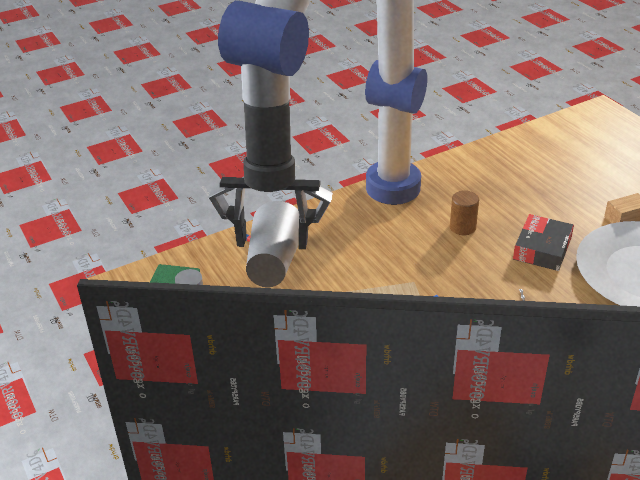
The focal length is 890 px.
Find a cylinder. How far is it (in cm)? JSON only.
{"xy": [464, 212], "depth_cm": 137.1}
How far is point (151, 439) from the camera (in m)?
0.812
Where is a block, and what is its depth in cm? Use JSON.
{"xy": [623, 209], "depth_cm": 139.0}
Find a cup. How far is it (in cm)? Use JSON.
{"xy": [272, 243], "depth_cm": 106.5}
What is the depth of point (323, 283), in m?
1.321
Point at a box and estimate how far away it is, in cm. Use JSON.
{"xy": [543, 242], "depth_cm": 133.8}
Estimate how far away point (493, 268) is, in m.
1.338
